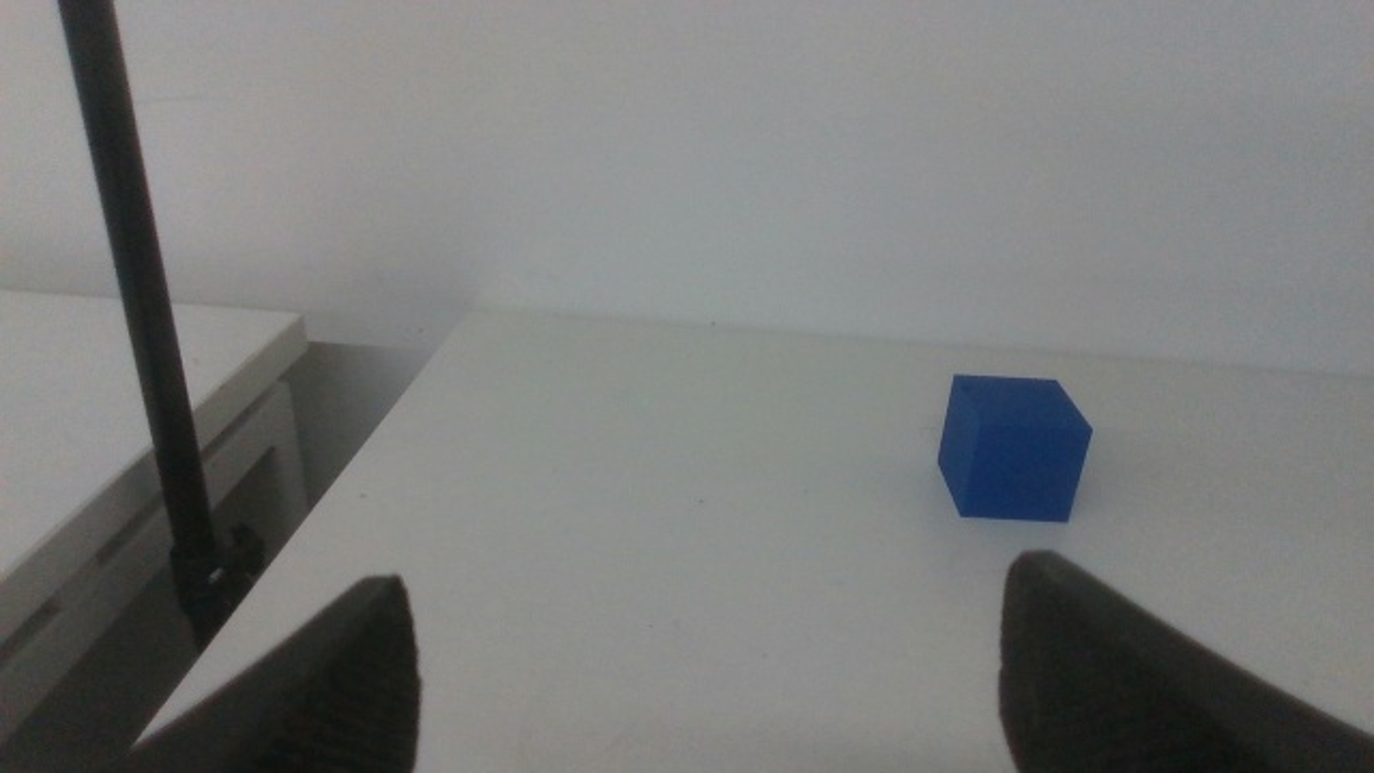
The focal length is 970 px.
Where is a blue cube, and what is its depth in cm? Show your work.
Pixel: (1012, 447)
Edge pixels: (941, 443), (1087, 453)
Apparent span = √((1087 − 941)² + (453 − 443)²) = 146 px
Physical span ≈ 7.1 cm
Depth = focal length × physical span / apparent span = 970 × 7.1 / 146 = 47.2 cm
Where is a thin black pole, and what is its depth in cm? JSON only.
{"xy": [147, 323], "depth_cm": 44.1}
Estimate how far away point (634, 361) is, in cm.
61.7
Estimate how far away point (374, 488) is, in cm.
47.3
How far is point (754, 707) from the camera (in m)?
0.352
